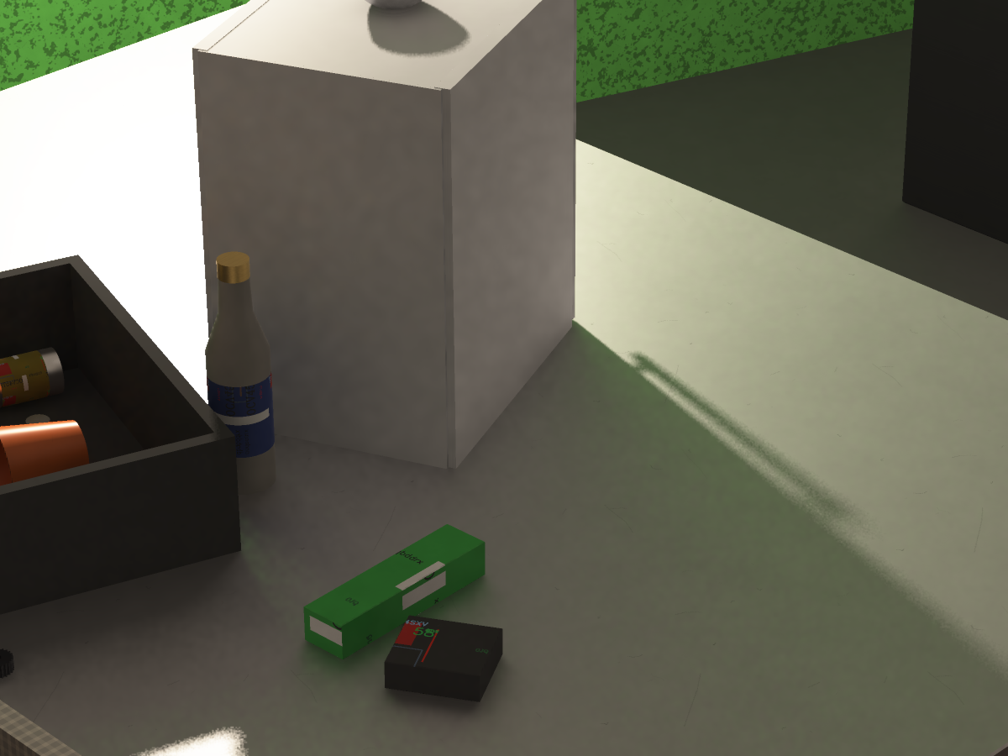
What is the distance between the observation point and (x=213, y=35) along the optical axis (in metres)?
2.94

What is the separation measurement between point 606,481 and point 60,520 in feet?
1.72

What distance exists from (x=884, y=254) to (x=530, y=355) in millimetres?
2163

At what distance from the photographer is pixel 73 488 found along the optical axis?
2785 millimetres

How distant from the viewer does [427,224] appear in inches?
114.25

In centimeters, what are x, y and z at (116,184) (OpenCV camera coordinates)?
(-43.2, -21.6, 356.6)

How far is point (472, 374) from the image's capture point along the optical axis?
301.7 cm

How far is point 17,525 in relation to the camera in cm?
277.5

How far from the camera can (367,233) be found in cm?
293.2

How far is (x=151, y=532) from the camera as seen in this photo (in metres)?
2.84

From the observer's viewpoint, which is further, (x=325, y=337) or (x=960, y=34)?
(x=960, y=34)

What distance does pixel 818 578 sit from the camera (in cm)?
285.1

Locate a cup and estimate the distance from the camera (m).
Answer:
(40, 449), 2.931 m

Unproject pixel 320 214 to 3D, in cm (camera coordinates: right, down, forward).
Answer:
(-16.9, -15.0, 294.2)

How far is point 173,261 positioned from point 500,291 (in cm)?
49.7

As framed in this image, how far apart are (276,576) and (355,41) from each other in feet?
1.62

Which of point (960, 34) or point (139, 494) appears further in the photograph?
point (960, 34)

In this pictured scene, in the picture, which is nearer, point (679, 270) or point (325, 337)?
point (325, 337)
